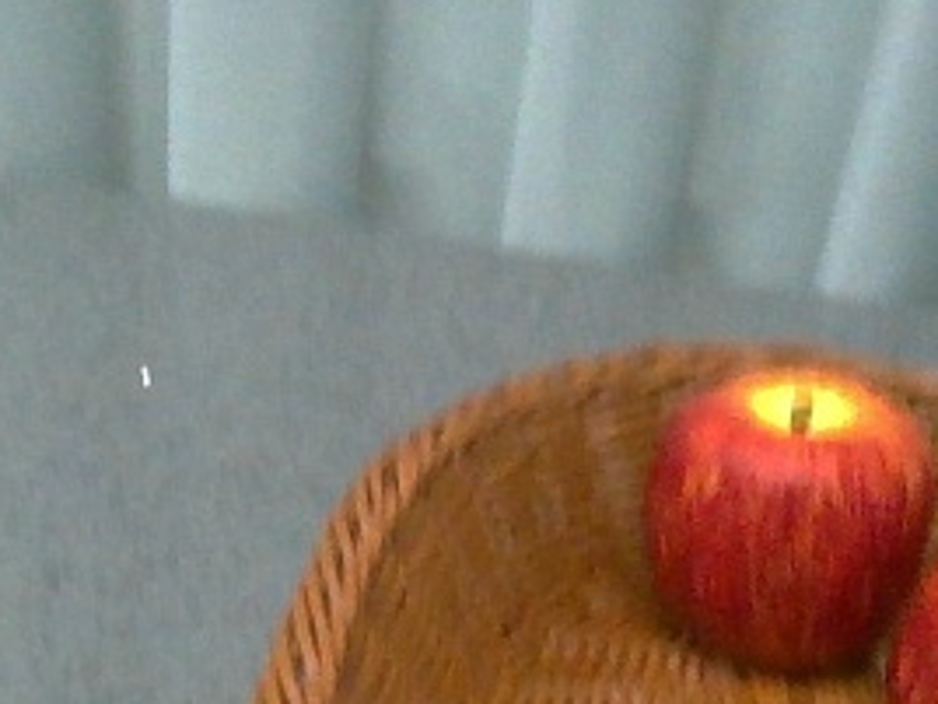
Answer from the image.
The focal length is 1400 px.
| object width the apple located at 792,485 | 65 mm |
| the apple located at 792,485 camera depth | 319 mm |
